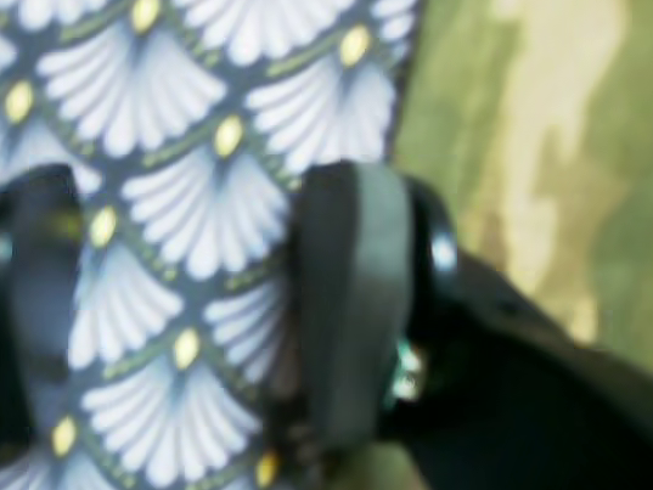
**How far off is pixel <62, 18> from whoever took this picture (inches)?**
Roughly 4.5 inches.

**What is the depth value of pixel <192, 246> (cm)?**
About 12.0 centimeters from the camera.

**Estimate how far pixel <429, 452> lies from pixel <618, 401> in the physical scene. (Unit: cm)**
They're about 3.2 centimeters apart.

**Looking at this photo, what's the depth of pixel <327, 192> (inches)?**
Maybe 4.0 inches.

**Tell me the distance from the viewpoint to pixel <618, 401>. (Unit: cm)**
Approximately 6.9 centimeters.

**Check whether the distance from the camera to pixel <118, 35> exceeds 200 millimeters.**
no

